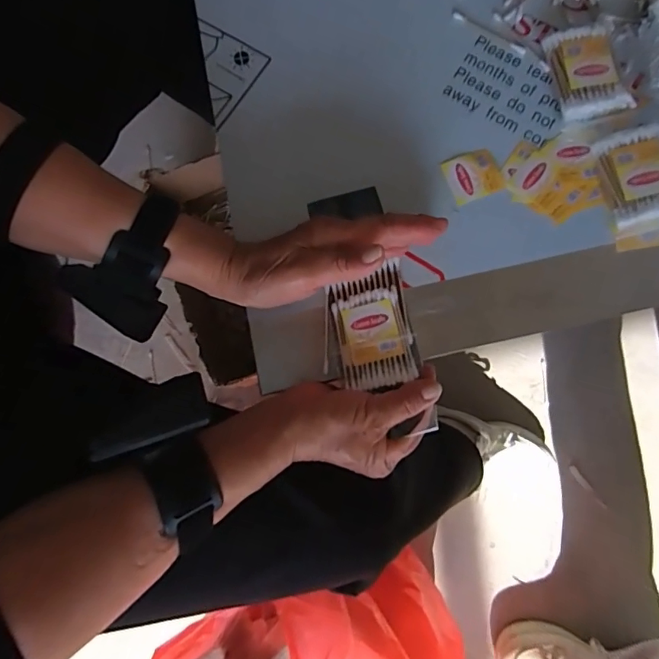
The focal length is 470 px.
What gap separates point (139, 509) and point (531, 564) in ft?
2.262

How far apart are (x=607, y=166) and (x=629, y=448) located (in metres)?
0.593

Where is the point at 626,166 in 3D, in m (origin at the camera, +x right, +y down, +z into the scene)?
(0.236, -0.129, 0.342)

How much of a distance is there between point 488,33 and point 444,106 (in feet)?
0.260

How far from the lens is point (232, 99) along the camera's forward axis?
400 mm

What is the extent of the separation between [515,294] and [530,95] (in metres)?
0.177

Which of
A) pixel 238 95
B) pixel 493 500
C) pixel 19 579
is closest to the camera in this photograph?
pixel 19 579

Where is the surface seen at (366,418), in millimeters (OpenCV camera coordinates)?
(27, 58, 335)

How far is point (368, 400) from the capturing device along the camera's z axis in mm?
343

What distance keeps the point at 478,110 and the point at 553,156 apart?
75mm

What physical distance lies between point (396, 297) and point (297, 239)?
102mm

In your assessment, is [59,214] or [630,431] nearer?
[59,214]

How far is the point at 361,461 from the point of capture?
0.344 meters

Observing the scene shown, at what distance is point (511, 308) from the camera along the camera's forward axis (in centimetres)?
36.1

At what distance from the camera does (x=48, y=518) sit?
0.968 ft

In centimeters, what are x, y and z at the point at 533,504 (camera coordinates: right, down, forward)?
(32.6, 26.8, 76.7)

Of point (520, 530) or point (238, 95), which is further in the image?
point (520, 530)

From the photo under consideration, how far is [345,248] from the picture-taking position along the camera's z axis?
0.302m

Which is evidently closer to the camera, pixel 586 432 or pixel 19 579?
pixel 19 579

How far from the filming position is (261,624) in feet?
2.245

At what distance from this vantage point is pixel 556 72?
363 mm

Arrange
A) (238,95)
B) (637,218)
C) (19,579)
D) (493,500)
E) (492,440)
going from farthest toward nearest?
(493,500), (492,440), (238,95), (637,218), (19,579)

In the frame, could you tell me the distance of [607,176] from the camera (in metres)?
0.351
